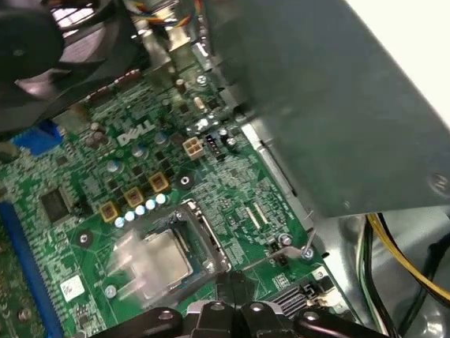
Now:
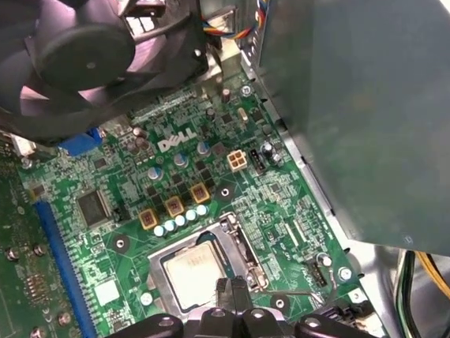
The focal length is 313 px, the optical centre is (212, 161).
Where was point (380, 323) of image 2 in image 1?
[343, 299]
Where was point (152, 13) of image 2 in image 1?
[89, 4]
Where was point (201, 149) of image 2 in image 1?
[159, 139]
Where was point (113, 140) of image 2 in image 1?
[73, 137]
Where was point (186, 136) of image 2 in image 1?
[145, 128]
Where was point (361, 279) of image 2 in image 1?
[325, 259]
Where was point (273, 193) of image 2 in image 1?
[232, 178]
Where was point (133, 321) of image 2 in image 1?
[99, 315]
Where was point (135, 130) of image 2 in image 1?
[92, 125]
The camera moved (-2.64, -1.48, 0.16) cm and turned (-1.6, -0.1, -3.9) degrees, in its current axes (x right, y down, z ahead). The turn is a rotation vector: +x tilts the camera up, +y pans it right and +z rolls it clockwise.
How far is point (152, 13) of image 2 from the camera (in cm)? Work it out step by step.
Same point in image 1: (89, 4)
Lens distortion: small
Corrected for the turn = (89, 4) rotated by (1.6, 0.1, 3.9) degrees = (99, -15)
Shift in x = 99 - 152 = -53 px
Pixels from centre = 99 - 212 = -113 px
Depth = (focal length · move right - pixels from centre · move ahead) / shift = (313 · (-2.64) - (-113) · 0.16) / (-53) = (-826.32 - (-18.08)) / (-53) = -808.24 / (-53) = 15.2 cm
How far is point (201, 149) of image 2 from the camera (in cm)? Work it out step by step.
Same point in image 1: (159, 139)
Lens distortion: small
Corrected for the turn = (159, 139) rotated by (1.6, 0.1, 3.9) degrees = (161, 127)
Shift in x = 161 - 201 = -40 px
Pixels from centre = 161 - 212 = -51 px
Depth = (focal length · move right - pixels from centre · move ahead) / shift = (313 · (-2.64) - (-51) · 0.16) / (-40) = (-826.32 - (-8.16)) / (-40) = -818.16 / (-40) = 20.5 cm
